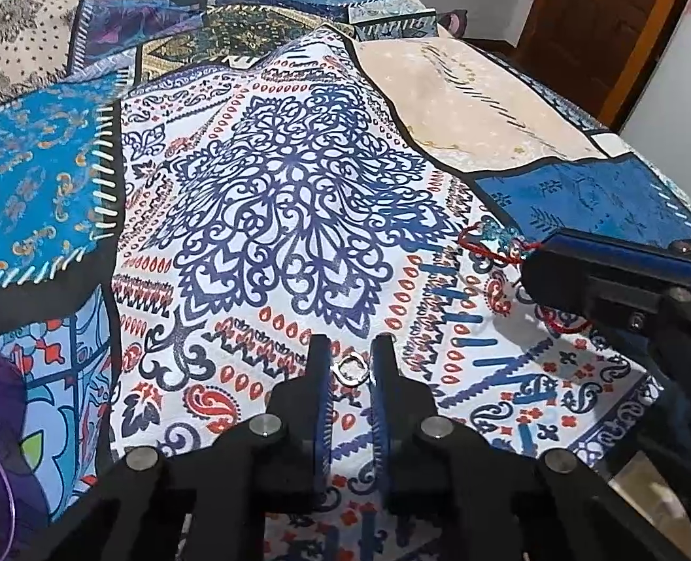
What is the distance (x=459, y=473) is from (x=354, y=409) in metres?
0.05

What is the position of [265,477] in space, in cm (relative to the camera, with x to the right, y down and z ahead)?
(-1.6, 3.9, 7.1)

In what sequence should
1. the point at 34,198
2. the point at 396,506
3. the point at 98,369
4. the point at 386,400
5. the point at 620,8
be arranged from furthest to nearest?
the point at 620,8, the point at 34,198, the point at 98,369, the point at 386,400, the point at 396,506

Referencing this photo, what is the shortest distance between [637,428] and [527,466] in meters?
0.06

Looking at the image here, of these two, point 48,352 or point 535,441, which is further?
point 48,352

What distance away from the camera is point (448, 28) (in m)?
1.32

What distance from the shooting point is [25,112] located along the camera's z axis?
0.24 m

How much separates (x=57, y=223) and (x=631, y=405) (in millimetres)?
270

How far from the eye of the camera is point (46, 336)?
14.2cm

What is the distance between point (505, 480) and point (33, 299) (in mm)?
202

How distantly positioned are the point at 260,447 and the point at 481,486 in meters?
0.04

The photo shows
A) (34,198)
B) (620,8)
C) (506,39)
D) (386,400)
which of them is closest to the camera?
(386,400)

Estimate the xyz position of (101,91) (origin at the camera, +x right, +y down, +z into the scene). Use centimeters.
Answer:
(-21.6, -16.0, 27.6)

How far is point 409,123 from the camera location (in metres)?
0.21

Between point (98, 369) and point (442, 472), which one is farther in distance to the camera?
point (98, 369)

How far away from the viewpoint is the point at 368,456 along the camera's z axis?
0.10 m

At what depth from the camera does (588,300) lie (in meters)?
0.10

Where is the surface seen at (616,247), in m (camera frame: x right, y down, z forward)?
(0.081, -0.008, 0.100)

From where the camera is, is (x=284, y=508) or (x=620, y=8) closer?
(x=284, y=508)

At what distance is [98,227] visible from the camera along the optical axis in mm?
183

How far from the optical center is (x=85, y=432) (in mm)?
112

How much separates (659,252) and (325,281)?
10.8 centimetres

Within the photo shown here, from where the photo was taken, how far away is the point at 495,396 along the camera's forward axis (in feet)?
0.38
